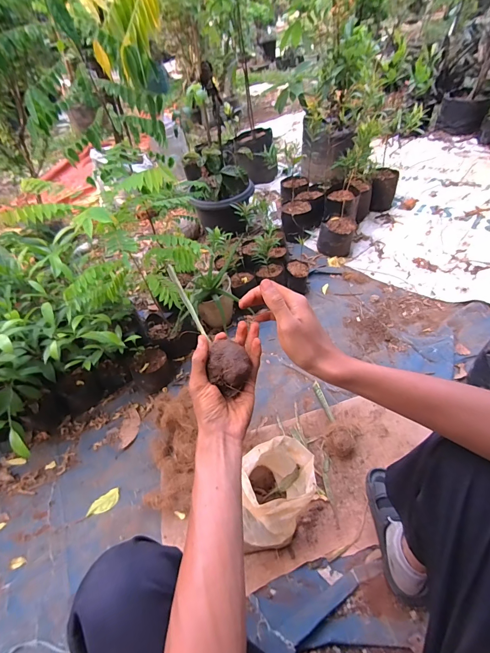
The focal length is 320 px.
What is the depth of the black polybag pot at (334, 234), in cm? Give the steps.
Endpoints: (336, 216), (336, 257)
True span ≈ 19.7 cm
Apparent span = 257 - 216 = 41 px
Distance = focal length × true span / apparent span = 320 × 19.7 / 41 = 153.8 cm
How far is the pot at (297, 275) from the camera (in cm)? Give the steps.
Endpoints: (297, 259), (297, 292)
True span ≈ 14.0 cm
Apparent span = 292 - 259 = 33 px
Distance = focal length × true span / apparent span = 320 × 14.0 / 33 = 135.8 cm
